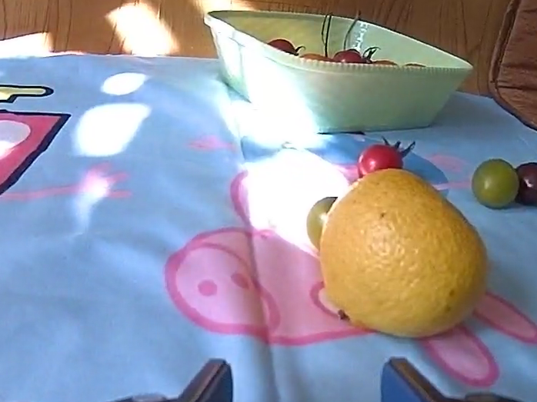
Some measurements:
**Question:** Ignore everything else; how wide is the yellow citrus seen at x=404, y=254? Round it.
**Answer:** approx. 3 inches

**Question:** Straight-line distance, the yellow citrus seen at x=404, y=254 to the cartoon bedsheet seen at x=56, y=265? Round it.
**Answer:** approx. 6 inches

